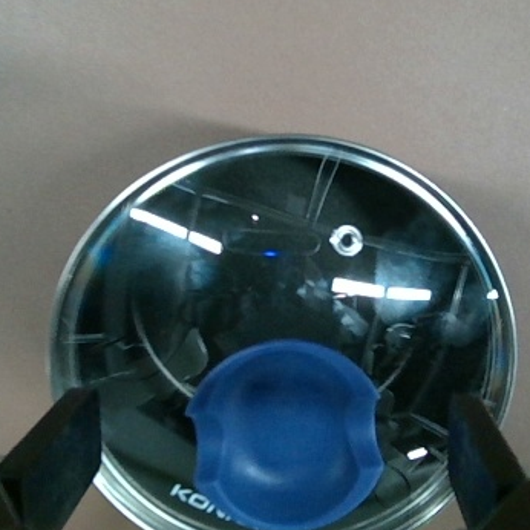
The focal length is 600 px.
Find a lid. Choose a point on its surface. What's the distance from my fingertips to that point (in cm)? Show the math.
Where the fingertips would meet: pixel (275, 427), depth ≈ 16.4 cm
Lid: pixel (251, 242), depth ≈ 24.0 cm
Ahead = object depth − fingertip depth = 24.0 − 16.4 = 7.6 cm
Right of the fingertips ≈ -1.4 cm
Down from the fingertips ≈ -4.6 cm
Straight-line distance = √(ahead² + right² + down²) = √(7.6² + (-1.4)² + (-4.6)²) = 9.0 cm
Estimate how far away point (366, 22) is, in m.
0.282
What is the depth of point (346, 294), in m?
0.245
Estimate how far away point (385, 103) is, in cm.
28.8
